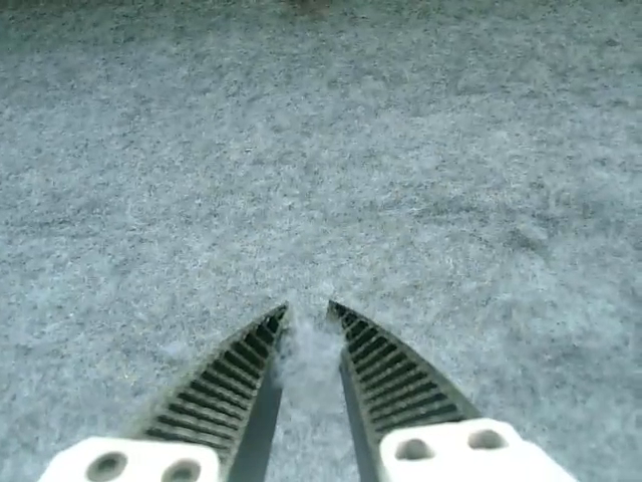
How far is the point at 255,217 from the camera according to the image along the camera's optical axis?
21.0 cm

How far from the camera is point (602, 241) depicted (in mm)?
190

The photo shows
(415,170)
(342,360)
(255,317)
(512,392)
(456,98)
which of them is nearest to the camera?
(342,360)

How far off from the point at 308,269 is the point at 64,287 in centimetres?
10.8

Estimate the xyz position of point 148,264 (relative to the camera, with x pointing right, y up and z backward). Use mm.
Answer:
(-76, -11, -202)

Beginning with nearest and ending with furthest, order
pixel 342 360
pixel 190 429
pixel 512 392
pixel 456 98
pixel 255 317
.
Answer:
1. pixel 190 429
2. pixel 342 360
3. pixel 512 392
4. pixel 255 317
5. pixel 456 98

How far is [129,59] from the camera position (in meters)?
0.277

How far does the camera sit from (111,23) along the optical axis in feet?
0.974

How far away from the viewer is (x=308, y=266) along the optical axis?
194 mm

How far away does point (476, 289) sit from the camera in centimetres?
18.4

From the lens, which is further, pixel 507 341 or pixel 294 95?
pixel 294 95

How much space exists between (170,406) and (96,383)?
0.111 metres

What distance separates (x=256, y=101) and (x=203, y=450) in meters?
0.209

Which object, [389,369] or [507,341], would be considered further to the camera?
[507,341]

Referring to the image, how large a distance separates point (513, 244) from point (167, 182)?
0.539 feet

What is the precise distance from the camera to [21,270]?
0.676ft

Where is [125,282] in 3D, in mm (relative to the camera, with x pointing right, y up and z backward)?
(-85, -18, -198)

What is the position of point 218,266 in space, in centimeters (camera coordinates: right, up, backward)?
(-4.5, -1.1, -19.8)

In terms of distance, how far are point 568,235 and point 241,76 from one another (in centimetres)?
18.8

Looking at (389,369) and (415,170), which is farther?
(415,170)

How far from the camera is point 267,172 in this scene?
223 millimetres

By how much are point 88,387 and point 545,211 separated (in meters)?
0.202

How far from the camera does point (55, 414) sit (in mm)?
172
